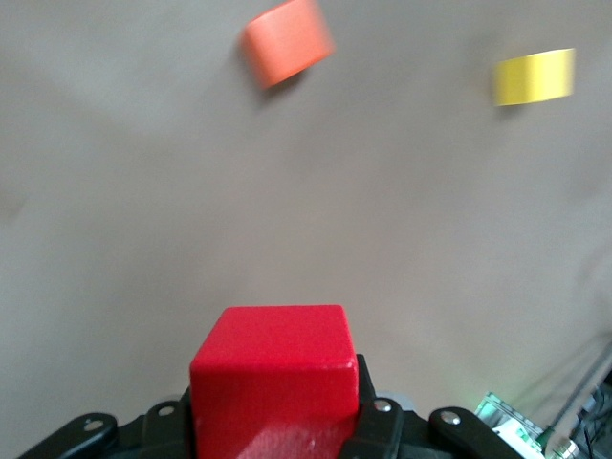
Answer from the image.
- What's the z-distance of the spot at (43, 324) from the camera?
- around 32 centimeters
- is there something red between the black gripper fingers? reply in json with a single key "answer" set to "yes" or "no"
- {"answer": "yes"}
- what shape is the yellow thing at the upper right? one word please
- cube
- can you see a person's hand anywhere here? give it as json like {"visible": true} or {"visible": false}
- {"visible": false}
